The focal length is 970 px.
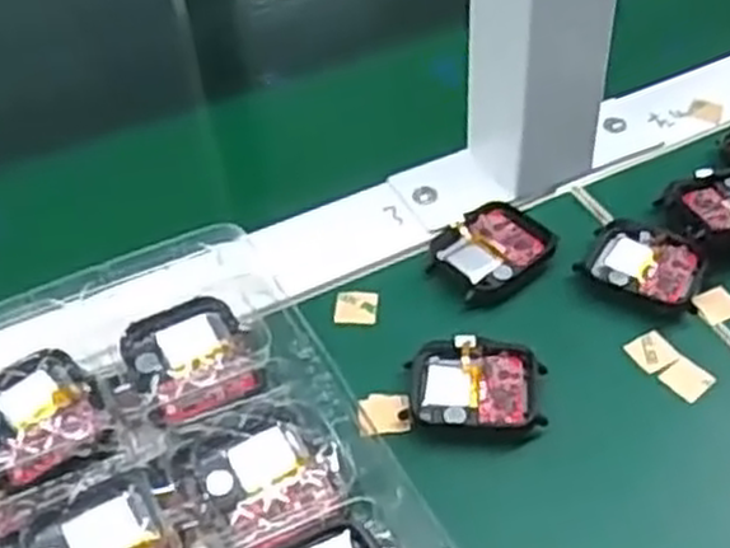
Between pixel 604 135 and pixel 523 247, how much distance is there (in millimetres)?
87

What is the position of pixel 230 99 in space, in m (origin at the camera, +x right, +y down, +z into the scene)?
(-0.114, -0.149, 0.860)

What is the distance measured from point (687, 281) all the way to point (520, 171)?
8.1cm

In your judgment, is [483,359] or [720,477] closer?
[720,477]

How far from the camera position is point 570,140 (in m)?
0.395

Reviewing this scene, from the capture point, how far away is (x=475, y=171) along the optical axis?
0.413 meters

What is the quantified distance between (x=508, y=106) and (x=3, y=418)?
8.31 inches

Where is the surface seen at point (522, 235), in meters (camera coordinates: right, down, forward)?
(0.062, -0.015, 0.378)

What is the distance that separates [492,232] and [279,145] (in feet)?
1.760

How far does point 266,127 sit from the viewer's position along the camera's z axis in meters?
0.882

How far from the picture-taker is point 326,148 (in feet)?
2.964

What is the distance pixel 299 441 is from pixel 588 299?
12.9 centimetres

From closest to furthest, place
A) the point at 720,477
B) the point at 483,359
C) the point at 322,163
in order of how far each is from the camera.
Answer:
the point at 720,477, the point at 483,359, the point at 322,163

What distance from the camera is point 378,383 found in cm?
34.3

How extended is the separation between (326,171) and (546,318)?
580 mm

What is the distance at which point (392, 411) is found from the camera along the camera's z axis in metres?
0.328

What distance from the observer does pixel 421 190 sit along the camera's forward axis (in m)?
0.403

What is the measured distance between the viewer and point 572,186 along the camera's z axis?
41.0cm

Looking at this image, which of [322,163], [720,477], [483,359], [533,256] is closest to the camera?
[720,477]

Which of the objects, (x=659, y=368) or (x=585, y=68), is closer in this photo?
(x=659, y=368)

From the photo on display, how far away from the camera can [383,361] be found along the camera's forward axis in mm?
351

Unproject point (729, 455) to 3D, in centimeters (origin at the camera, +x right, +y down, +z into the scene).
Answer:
(12.2, 6.1, 31.2)

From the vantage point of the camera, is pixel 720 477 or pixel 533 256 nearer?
pixel 720 477
